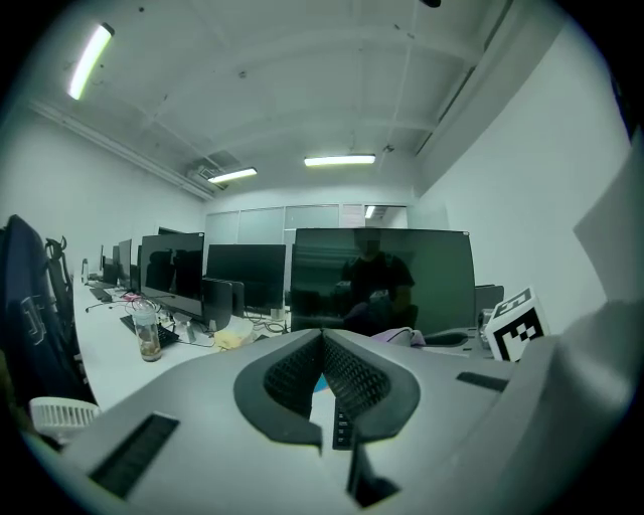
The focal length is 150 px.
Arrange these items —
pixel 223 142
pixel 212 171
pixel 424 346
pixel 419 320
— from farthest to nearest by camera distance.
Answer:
pixel 212 171
pixel 223 142
pixel 419 320
pixel 424 346

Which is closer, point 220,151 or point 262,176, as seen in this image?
point 220,151

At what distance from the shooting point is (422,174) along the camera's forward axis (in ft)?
9.566

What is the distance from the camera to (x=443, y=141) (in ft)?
6.477

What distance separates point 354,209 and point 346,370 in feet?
11.041

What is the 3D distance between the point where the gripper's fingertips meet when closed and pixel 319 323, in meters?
0.345

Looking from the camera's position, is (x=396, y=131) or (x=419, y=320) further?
(x=396, y=131)

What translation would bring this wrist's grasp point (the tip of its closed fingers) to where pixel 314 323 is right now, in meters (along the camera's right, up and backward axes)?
(-0.036, -0.144, -0.314)

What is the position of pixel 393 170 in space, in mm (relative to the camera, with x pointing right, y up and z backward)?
(1623, 1988, -3100)

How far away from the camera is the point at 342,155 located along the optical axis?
2.338 m

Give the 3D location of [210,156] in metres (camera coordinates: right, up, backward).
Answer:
(-2.714, 2.394, -2.782)

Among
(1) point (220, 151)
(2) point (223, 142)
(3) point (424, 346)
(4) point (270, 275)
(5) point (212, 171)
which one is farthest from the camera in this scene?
(5) point (212, 171)

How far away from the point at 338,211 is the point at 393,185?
4.639 ft

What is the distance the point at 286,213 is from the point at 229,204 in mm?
1712

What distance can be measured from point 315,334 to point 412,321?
0.424 metres

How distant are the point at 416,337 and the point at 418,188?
151.85 inches

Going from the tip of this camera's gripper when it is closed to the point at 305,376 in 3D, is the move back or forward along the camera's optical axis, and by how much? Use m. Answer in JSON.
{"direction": "back", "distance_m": 0.025}

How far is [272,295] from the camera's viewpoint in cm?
86.0

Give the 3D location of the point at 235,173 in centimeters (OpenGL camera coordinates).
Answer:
(-180.9, 169.9, -266.8)

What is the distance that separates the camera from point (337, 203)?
3.240 metres

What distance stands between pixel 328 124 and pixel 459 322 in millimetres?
3298

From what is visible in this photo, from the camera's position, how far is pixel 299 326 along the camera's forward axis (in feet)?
1.397

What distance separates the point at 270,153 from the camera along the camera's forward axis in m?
3.053

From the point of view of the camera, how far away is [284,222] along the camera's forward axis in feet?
11.081

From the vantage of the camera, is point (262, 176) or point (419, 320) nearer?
point (419, 320)

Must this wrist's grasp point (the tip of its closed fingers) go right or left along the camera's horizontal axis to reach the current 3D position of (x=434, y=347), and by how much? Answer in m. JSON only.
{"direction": "right", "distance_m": 0.147}

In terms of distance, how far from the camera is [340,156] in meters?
2.341
